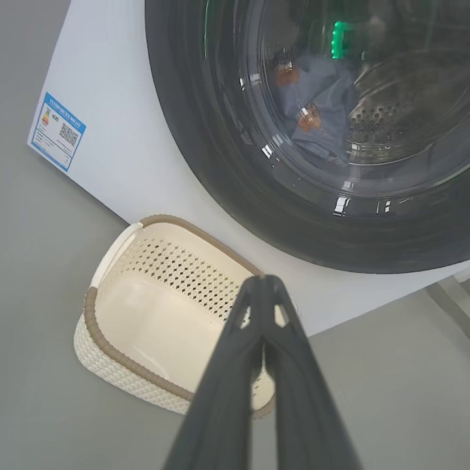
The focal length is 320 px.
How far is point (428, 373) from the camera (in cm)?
102.4
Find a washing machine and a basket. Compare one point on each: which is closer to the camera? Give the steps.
Washing machine: at (397, 126), depth ≈ 39.8 cm
Basket: at (171, 275), depth ≈ 53.7 cm
Depths: 39.8 < 53.7
Closer to the camera: washing machine
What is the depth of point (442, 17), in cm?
31.4
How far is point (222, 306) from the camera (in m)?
0.571
